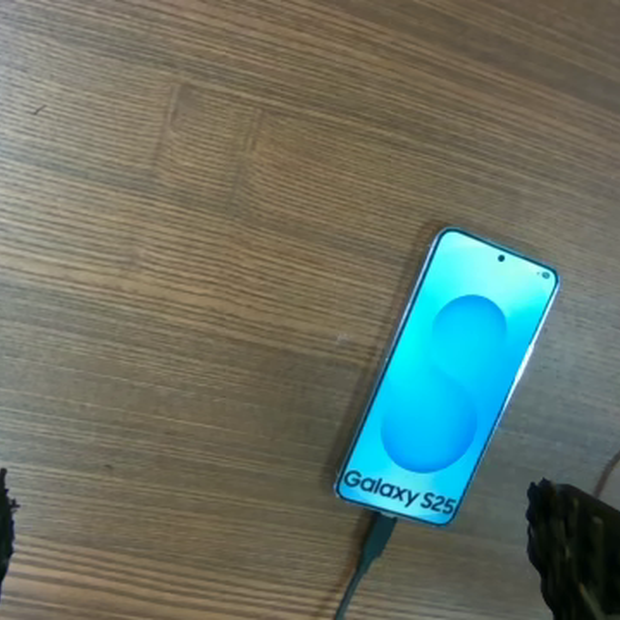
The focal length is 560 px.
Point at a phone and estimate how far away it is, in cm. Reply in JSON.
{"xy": [484, 290], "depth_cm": 27.3}
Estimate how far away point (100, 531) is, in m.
0.27
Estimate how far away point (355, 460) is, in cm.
28.0
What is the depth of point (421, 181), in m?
0.27
